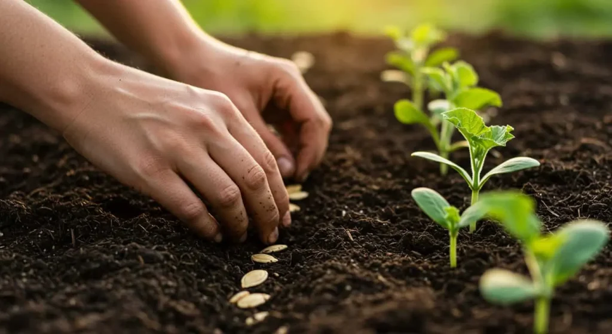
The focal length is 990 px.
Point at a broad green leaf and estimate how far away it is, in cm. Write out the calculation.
Location: (578, 247)
Edges: (554, 277), (598, 221)
Size in pixels = sqrt((598 - 554)^2 + (277 - 221)^2) = 71 px
Actual size ≈ 4.0 cm
Distance = focal length * actual size / size in pixels = 990 * 4.0 / 71 = 55.8 cm
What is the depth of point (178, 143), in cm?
66.5
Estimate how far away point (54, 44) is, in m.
0.673
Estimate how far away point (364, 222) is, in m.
0.744
